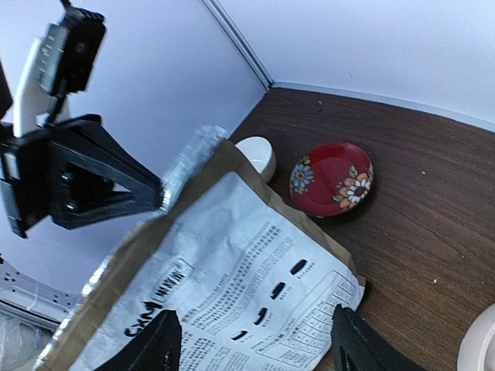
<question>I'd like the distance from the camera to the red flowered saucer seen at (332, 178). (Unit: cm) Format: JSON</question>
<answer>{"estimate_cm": 45.9}</answer>
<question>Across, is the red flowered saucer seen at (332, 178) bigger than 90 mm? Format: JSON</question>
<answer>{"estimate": true}</answer>
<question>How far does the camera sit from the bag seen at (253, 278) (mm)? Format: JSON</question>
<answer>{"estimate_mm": 204}</answer>
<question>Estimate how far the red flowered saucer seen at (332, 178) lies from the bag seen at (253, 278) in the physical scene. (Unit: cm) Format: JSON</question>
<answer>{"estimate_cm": 30.6}</answer>
